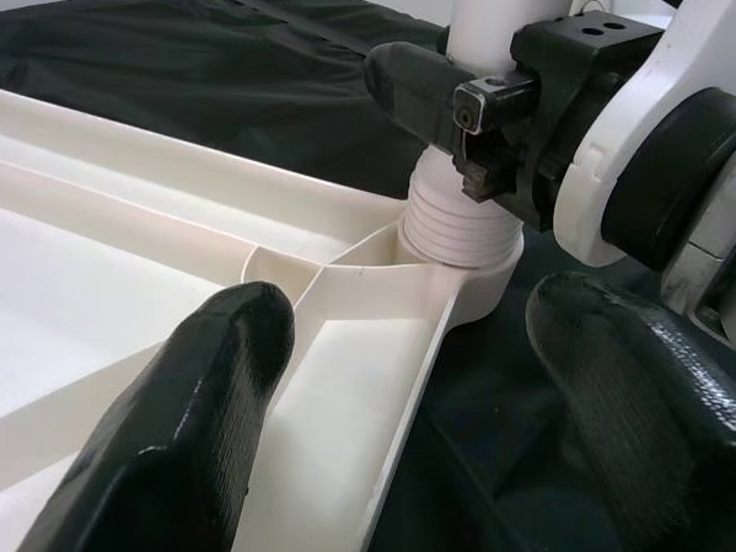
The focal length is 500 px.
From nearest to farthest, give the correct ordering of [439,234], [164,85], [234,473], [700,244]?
[234,473]
[700,244]
[439,234]
[164,85]

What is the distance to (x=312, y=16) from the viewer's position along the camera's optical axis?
494 mm

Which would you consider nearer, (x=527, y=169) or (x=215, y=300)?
(x=215, y=300)

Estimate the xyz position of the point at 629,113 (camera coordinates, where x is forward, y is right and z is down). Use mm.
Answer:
(106, 56, -35)

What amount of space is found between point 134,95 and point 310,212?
201 millimetres

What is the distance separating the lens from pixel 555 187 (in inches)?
4.96

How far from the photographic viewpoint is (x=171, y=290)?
0.704 ft

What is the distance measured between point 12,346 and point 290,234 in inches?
4.83

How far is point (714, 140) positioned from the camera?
0.099m

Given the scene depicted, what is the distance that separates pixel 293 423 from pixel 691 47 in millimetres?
146

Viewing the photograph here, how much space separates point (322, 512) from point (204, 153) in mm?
179

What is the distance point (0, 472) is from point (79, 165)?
185 mm

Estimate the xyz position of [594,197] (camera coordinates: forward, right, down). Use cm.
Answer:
(11.4, 5.2, -1.8)

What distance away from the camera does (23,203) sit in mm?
240

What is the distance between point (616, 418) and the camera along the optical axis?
72 mm

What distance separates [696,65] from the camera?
0.101 meters

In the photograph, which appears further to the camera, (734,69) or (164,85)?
(164,85)

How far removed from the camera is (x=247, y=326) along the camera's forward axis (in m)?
0.079

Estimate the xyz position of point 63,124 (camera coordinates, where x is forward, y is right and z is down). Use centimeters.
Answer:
(27.0, -16.5, -8.2)

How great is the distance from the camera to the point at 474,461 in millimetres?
175

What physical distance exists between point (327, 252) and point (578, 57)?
15.0 centimetres

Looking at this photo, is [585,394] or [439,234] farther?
[439,234]

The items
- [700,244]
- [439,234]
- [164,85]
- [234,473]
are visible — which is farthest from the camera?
[164,85]
